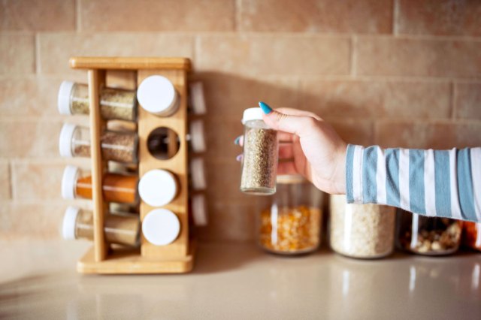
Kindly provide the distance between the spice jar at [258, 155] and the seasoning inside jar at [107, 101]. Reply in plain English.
Just about 7.7 inches.
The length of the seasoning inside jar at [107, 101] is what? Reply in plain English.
That's around 3.8 inches.
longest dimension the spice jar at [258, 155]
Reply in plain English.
Maybe 3.9 inches.
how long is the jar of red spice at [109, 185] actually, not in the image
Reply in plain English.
3.7 inches or so.
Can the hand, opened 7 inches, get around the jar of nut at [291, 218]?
Yes.
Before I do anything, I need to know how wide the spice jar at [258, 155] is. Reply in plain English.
Around 1.5 inches across.
